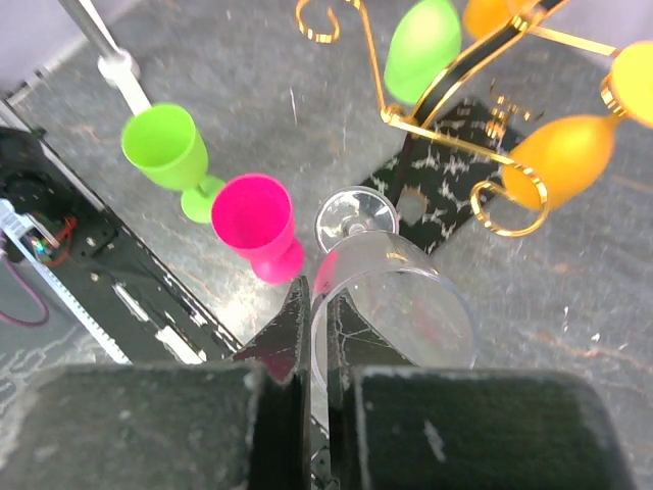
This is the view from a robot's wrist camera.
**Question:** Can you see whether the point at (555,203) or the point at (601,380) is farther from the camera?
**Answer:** the point at (601,380)

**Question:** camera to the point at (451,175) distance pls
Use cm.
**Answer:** 56.7 centimeters

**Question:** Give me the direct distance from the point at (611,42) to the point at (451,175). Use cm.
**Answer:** 34.5 centimeters

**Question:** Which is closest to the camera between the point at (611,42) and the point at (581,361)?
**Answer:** the point at (581,361)

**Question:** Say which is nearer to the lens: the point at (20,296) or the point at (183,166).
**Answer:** the point at (183,166)

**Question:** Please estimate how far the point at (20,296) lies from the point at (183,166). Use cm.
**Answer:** 33.8 centimeters

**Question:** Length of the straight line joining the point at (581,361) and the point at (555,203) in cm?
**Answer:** 22.5 centimeters

